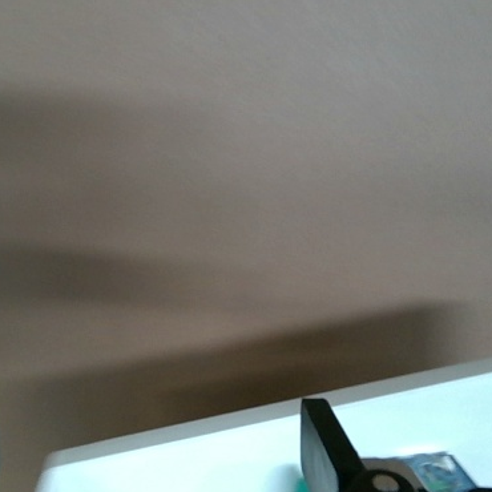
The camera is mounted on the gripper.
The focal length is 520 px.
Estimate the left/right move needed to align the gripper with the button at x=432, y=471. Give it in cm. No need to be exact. Something like 13 cm right.
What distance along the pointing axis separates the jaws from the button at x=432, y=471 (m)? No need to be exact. Around 0.08 m to go.
